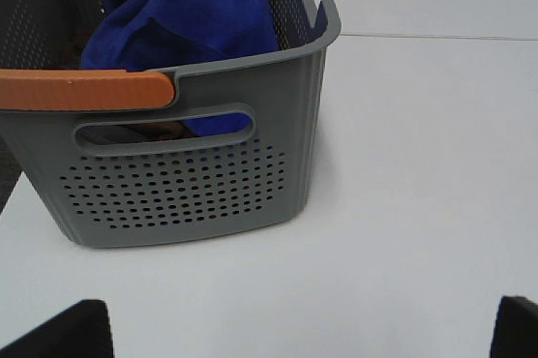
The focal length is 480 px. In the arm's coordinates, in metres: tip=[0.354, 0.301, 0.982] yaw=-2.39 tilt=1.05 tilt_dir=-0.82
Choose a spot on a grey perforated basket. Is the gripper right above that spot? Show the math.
Grey perforated basket: at (189, 180)
Going straight down, the gripper lands: below the image
Offset right in the image: about -0.086 m
Offset up in the image: about 0.205 m
Image right, in the arm's axes = (cos(yaw), sin(yaw)) = (cos(-2.39), sin(-2.39)) = (-0.731, -0.683)
Image up, in the arm's axes = (-sin(yaw), cos(yaw)) = (0.683, -0.731)
Move = offset right * image right + offset up * image up = -0.086 * (-0.731, -0.683) + 0.205 * (0.683, -0.731) = (0.203, -0.091) m
Goal = tip + move = (0.354, 0.301) + (0.203, -0.091) = (0.557, 0.210) m
Distance to move = sqrt(0.203^2 + (-0.091)^2) = 0.222 m
Lined up (within 0.02 m)? 0.222 >= 0.02, so no
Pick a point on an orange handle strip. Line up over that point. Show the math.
Orange handle strip: at (82, 90)
Going straight down, the gripper lands: below the image
Offset right in the image: about -0.132 m
Offset up in the image: about 0.189 m
Image right, in the arm's axes = (cos(yaw), sin(yaw)) = (cos(-2.39), sin(-2.39)) = (-0.731, -0.683)
Image up, in the arm's axes = (-sin(yaw), cos(yaw)) = (0.683, -0.731)
Move = offset right * image right + offset up * image up = -0.132 * (-0.731, -0.683) + 0.189 * (0.683, -0.731) = (0.226, -0.048) m
Goal = tip + move = (0.354, 0.301) + (0.226, -0.048) = (0.580, 0.253) m
Distance to move = sqrt(0.226^2 + (-0.048)^2) = 0.231 m
Lined up before the move (within 0.02 m)? 0.231 >= 0.02, so no
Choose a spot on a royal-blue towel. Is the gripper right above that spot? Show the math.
Royal-blue towel: at (179, 30)
Going straight down, the gripper lands: below the image
Offset right in the image: about -0.113 m
Offset up in the image: about 0.367 m
Image right, in the arm's axes = (cos(yaw), sin(yaw)) = (cos(-2.39), sin(-2.39)) = (-0.731, -0.683)
Image up, in the arm's axes = (-sin(yaw), cos(yaw)) = (0.683, -0.731)
Move = offset right * image right + offset up * image up = -0.113 * (-0.731, -0.683) + 0.367 * (0.683, -0.731) = (0.333, -0.191) m
Goal = tip + move = (0.354, 0.301) + (0.333, -0.191) = (0.687, 0.110) m
Distance to move = sqrt(0.333^2 + (-0.191)^2) = 0.384 m
Lined up (within 0.02 m)? 0.384 >= 0.02, so no
